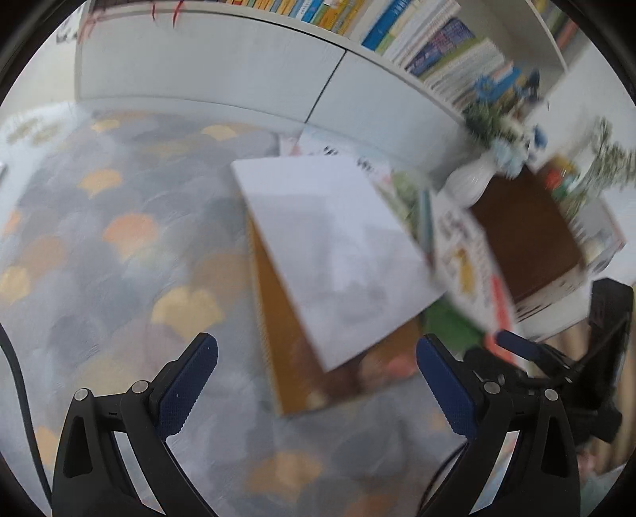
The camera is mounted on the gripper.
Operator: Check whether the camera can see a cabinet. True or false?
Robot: True.
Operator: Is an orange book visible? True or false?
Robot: True.
